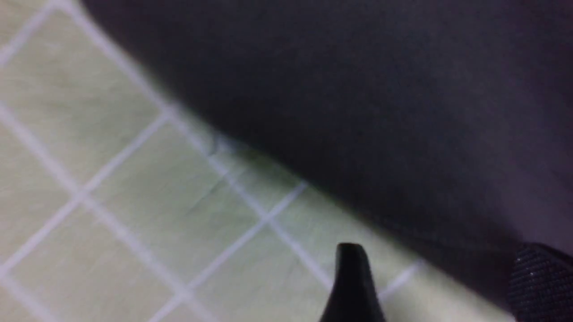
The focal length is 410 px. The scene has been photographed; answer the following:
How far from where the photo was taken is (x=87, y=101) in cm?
13.9

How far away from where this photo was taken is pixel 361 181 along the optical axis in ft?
0.466

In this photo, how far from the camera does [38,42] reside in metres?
0.135

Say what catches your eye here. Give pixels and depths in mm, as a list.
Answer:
- tablecloth (112,179): 143 mm

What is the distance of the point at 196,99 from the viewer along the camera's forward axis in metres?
0.138

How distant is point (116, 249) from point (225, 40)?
84 millimetres

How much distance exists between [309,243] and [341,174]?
0.093 ft

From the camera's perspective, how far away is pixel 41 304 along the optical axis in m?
0.150

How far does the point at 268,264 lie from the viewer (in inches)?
5.84

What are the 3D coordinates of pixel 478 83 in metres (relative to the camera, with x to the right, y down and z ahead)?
(0.061, -0.028, 0.136)

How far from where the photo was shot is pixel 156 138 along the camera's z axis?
0.141m

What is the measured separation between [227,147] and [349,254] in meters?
0.059

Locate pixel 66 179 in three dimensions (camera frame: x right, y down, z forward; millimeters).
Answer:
(-80, 4, 143)

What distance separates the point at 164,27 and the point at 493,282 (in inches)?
5.73

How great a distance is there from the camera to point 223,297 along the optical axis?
0.151 meters
